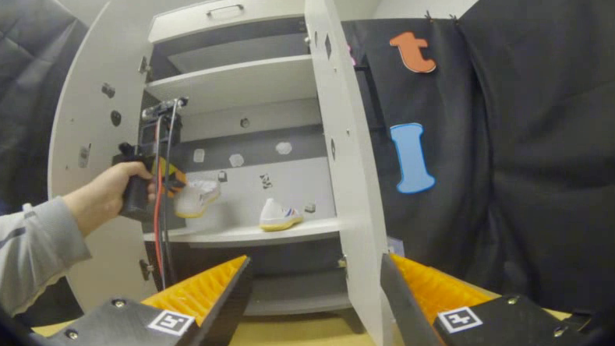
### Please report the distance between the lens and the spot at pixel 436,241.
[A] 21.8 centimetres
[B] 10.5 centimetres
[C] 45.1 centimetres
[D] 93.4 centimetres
D

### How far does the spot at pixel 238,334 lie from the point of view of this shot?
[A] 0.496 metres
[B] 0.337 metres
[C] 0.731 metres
A

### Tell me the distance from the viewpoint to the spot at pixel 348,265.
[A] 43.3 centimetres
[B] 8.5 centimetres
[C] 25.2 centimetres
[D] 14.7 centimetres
A

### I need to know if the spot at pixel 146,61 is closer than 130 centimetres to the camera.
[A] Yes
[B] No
A

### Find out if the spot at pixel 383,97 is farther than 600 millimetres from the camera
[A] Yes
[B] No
A

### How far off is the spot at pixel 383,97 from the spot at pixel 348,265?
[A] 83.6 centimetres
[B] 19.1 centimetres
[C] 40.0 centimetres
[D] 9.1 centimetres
A

